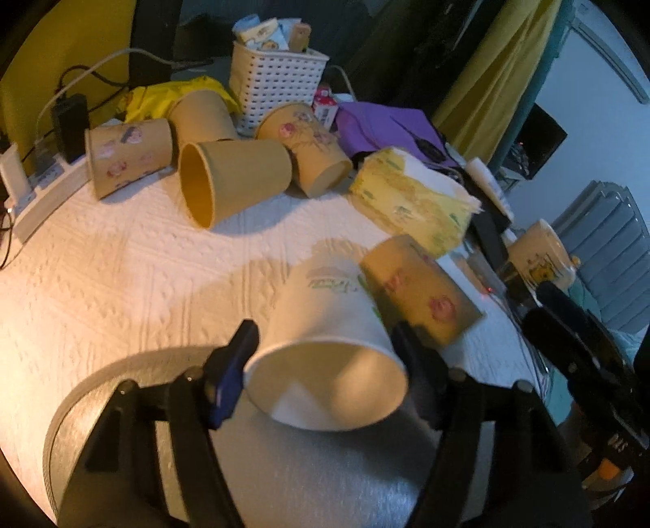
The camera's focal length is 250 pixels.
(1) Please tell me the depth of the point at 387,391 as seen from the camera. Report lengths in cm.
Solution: About 9.0 cm.
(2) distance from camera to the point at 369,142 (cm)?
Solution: Maybe 29.2 cm.
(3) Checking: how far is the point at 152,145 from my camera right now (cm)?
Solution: I'd estimate 16.6 cm.
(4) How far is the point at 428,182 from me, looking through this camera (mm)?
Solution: The camera is 208 mm from the point at 428,182.
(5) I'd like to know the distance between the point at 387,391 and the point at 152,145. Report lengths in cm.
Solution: Roughly 25.0 cm in a straight line.
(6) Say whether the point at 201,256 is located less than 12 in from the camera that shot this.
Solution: yes
